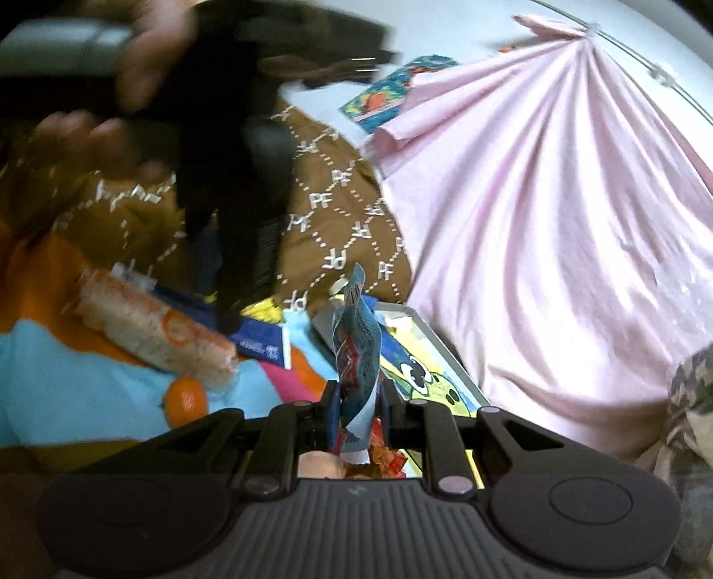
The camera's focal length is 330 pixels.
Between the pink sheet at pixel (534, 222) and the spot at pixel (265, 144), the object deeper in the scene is the pink sheet at pixel (534, 222).
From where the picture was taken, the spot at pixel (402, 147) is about twenty-seven inches away.
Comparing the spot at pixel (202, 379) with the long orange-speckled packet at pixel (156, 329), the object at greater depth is the spot at pixel (202, 379).
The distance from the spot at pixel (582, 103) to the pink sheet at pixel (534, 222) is fifteen inches.
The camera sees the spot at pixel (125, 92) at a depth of three inches.
